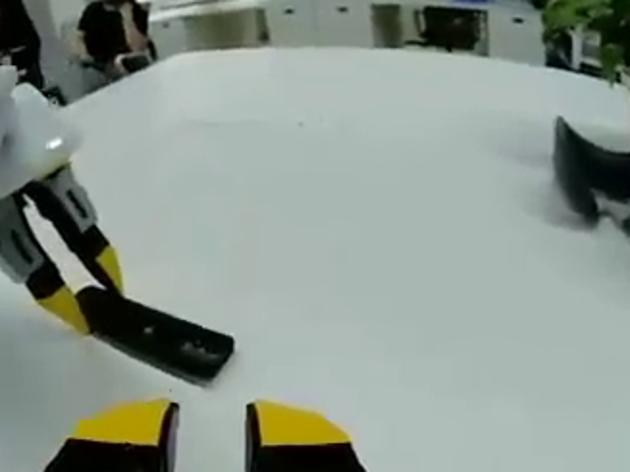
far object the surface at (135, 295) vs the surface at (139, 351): The surface at (135, 295)
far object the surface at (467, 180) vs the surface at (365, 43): The surface at (365, 43)
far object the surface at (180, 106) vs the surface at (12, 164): The surface at (180, 106)
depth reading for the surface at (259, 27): 306.1 cm
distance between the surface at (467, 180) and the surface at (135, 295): 37.6 cm
